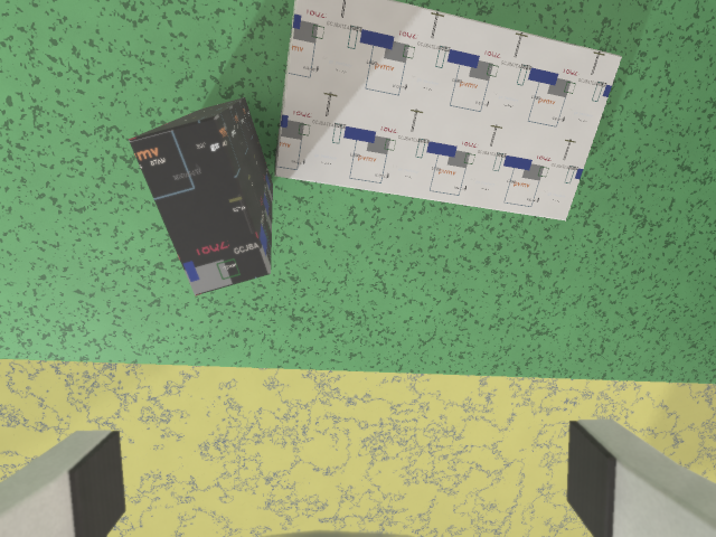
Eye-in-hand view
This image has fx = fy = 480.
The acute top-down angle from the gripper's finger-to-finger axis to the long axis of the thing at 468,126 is 12 degrees.
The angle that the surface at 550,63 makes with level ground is 0 degrees.
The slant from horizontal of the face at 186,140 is 0 degrees.
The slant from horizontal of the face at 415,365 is 0 degrees.
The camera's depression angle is 67 degrees.
